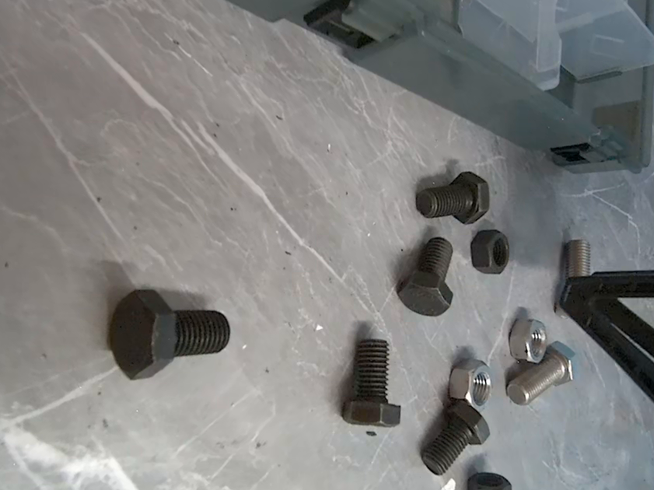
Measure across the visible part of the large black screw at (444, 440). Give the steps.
Physical size: about 3.6 cm
Edges: (422, 458), (479, 413)
Size in the image = sqrt((479 - 422)^2 + (458 - 413)^2) = 73 px
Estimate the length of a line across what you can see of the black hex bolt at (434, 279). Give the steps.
Physical size: about 3.3 cm
Edges: (414, 311), (452, 252)
Size in the image = sqrt((452 - 414)^2 + (311 - 252)^2) = 70 px
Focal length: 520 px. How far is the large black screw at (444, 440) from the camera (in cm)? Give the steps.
Distance from the camera = focal length * physical size / size in the image = 520 * 3.6 / 73 = 25.6 cm
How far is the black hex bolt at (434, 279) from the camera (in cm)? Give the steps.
Distance from the camera = focal length * physical size / size in the image = 520 * 3.3 / 70 = 24.5 cm
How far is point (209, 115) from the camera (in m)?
0.180
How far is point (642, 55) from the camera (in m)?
0.323
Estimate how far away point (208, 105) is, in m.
0.179
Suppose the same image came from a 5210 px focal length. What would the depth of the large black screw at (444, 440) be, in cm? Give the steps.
Distance from the camera = focal length * physical size / size in the image = 5210 * 3.6 / 73 = 256.9 cm
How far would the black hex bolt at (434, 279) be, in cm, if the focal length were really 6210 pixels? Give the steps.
Distance from the camera = focal length * physical size / size in the image = 6210 * 3.3 / 70 = 292.8 cm
